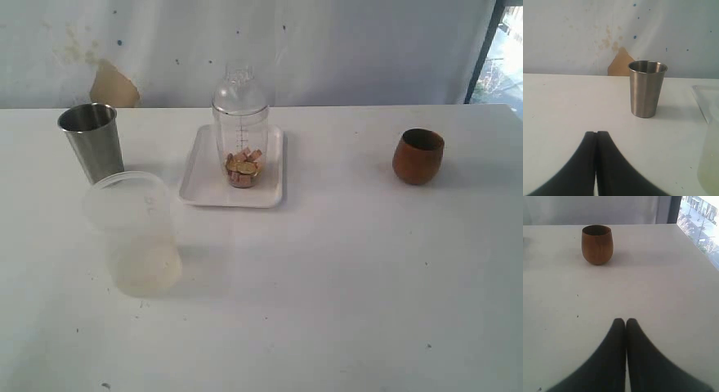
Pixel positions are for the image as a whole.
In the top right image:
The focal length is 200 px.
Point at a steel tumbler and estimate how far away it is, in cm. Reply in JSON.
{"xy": [647, 88], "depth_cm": 43.8}
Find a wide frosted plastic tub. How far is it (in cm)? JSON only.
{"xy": [712, 151], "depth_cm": 27.7}
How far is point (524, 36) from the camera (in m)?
0.72
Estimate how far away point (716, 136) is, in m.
0.26
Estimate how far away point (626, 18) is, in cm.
66.8
